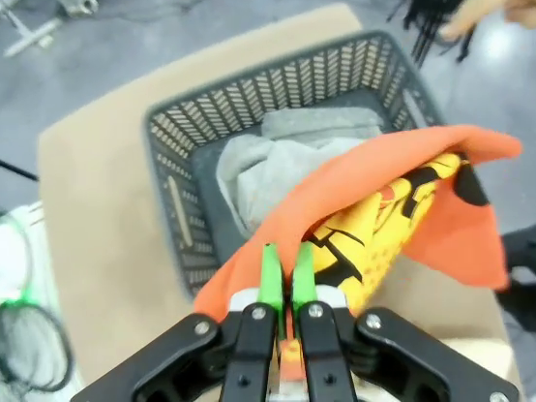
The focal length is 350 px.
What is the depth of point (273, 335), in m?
0.091
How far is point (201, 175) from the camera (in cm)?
46.5
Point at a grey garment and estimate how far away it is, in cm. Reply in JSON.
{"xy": [258, 169], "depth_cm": 36.9}
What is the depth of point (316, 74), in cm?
41.3
